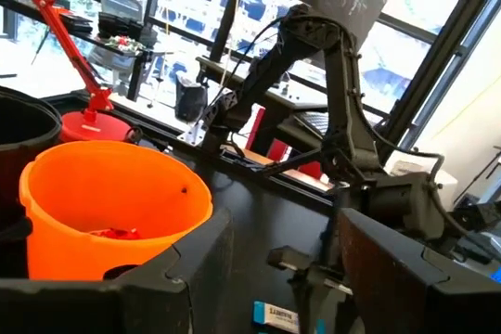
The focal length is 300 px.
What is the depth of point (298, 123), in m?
1.061
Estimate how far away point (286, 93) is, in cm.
111.0
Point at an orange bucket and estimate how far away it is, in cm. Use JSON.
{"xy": [98, 185], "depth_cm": 36.1}
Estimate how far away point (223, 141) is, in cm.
72.8
